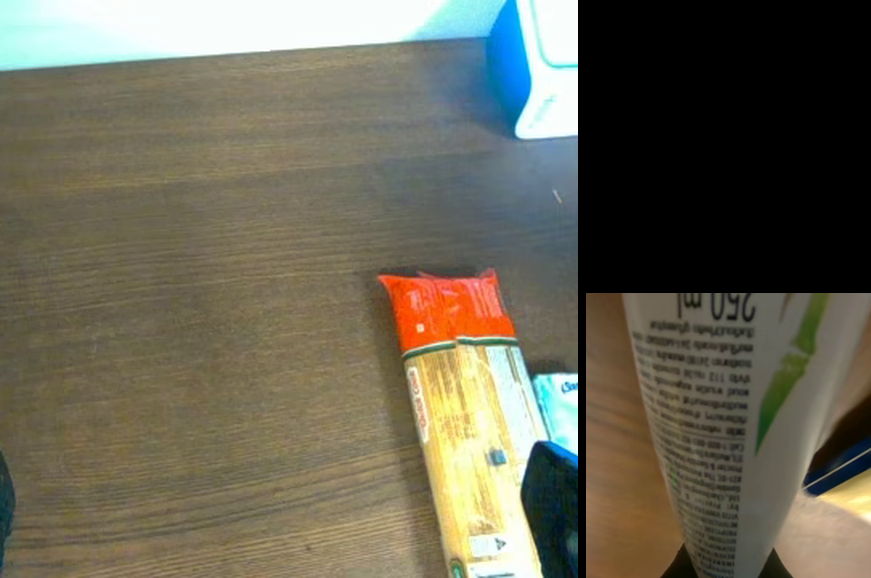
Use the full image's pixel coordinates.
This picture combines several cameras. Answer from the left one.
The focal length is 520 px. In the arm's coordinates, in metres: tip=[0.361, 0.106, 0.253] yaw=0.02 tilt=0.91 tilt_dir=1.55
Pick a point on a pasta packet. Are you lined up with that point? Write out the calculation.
Pasta packet: pixel (471, 419)
Going straight down, the gripper lands at: (248, 526)
Offset right in the image ~ 0.141 m
Offset up in the image ~ 0.063 m
Image right, in the arm's axes = (cos(yaw), sin(yaw)) = (cos(0.02), sin(0.02)) = (1.000, 0.020)
Image up, in the arm's axes = (-sin(yaw), cos(yaw)) = (-0.020, 1.000)
Move = offset right * image right + offset up * image up = 0.141 * (1.000, 0.020) + 0.063 * (-0.020, 1.000) = (0.140, 0.066) m
New position = tip + move = (0.361, 0.106) + (0.140, 0.066) = (0.501, 0.172) m
Length of the move = sqrt(0.140**2 + 0.066**2) = 0.155 m
Lined up (within 0.02 m)? 0.155 >= 0.02, so no
